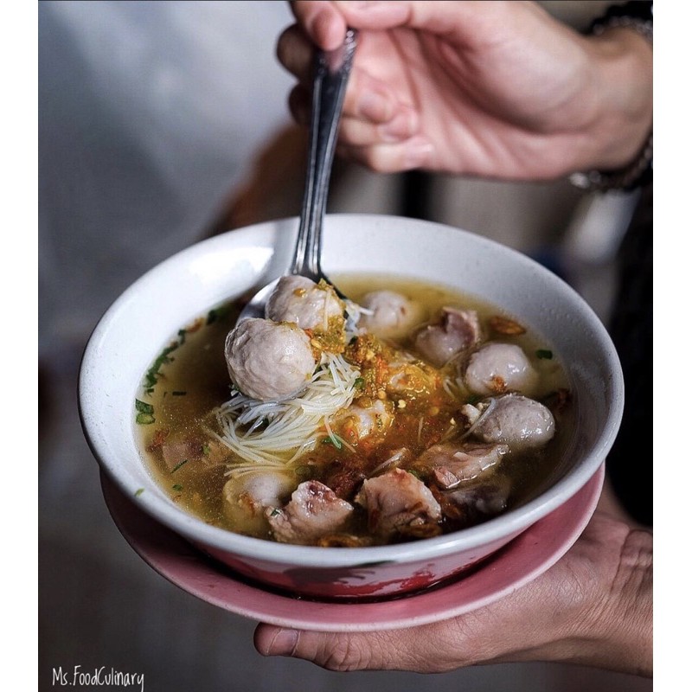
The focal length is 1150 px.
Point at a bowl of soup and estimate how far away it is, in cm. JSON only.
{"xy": [352, 405], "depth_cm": 39.9}
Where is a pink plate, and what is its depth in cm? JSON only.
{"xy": [357, 615], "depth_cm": 35.0}
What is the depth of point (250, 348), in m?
0.383
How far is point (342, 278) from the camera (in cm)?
46.6
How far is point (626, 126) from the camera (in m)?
0.598
